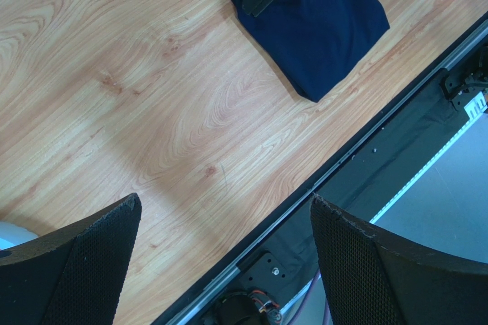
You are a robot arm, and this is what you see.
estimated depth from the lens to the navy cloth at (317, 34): 414 mm.
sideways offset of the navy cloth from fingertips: Right by 127 mm.
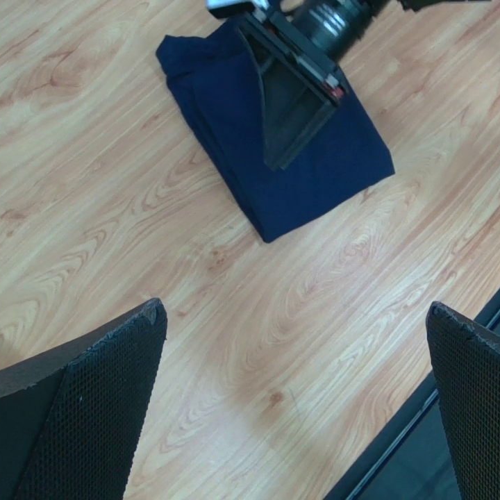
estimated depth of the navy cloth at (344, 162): 548 mm.
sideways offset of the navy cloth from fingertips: Right by 55 mm.
